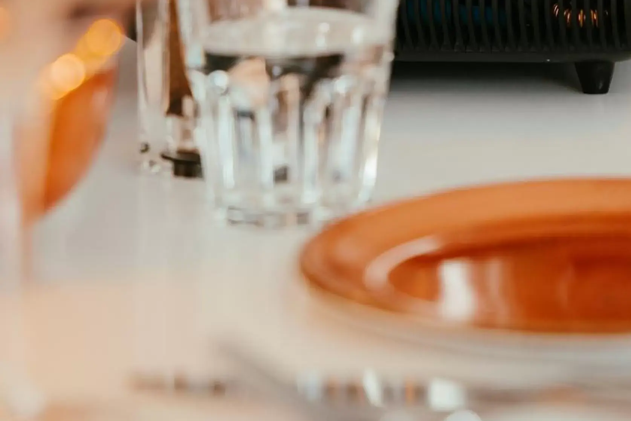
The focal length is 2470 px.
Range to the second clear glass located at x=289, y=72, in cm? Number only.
86
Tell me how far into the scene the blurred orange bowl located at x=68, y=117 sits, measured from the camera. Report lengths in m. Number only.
0.82
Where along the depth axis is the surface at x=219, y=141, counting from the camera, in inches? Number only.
34
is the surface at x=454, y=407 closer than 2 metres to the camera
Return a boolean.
true
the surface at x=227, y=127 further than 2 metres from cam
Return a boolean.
false
